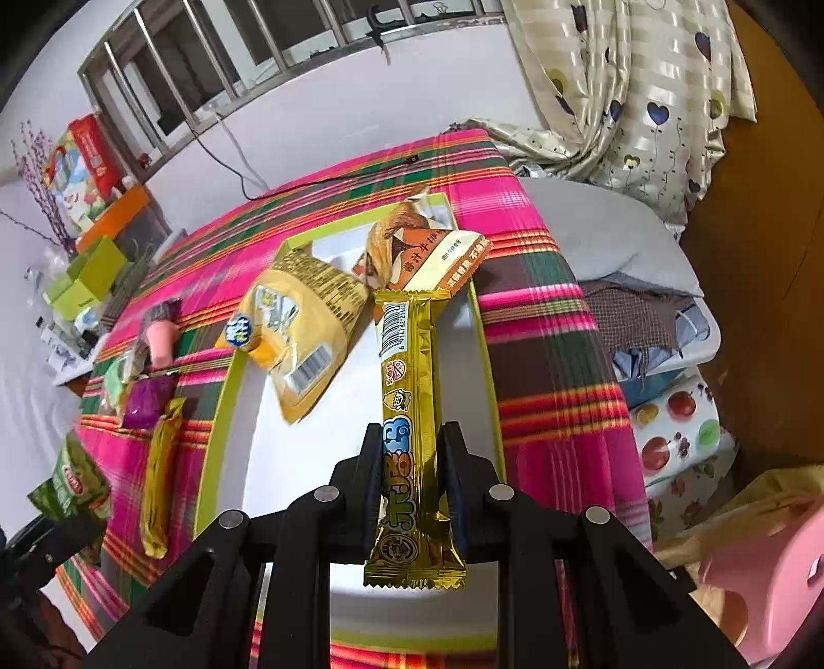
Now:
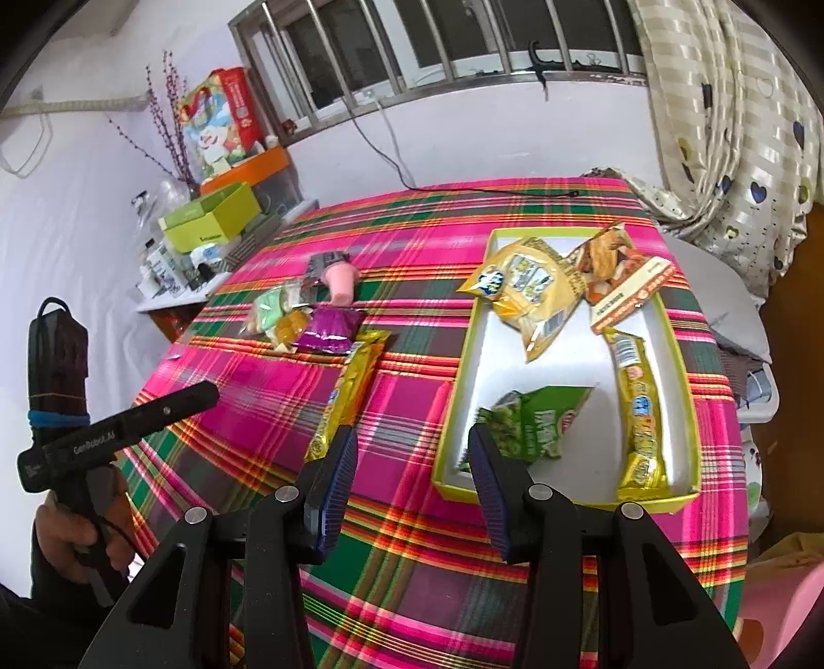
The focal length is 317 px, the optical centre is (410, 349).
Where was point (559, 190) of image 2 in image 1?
[398, 159]
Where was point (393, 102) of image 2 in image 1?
[231, 109]
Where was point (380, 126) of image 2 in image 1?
[223, 138]
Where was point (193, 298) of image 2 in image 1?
[86, 367]
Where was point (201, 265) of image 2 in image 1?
[85, 332]
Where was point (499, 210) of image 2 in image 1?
[324, 203]
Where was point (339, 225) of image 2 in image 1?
[184, 261]
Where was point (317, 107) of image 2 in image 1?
[165, 134]
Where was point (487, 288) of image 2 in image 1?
[235, 340]
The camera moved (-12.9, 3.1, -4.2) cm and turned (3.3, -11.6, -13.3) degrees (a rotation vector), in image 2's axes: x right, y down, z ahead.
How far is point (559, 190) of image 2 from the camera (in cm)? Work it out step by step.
Match in image 1: (398, 159)
Lens distortion: too large to triangulate
Depth by eye ≈ 45.2 cm
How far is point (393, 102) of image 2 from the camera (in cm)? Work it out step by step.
Match in image 1: (231, 109)
Lens distortion: too large to triangulate
Depth by eye ≈ 62.5 cm
